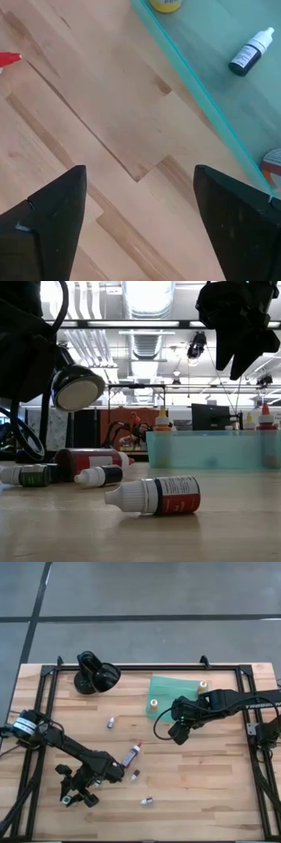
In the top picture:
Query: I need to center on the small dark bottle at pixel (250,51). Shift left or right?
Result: right
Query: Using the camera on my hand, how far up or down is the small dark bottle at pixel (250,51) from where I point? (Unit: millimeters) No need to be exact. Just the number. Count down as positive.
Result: -44
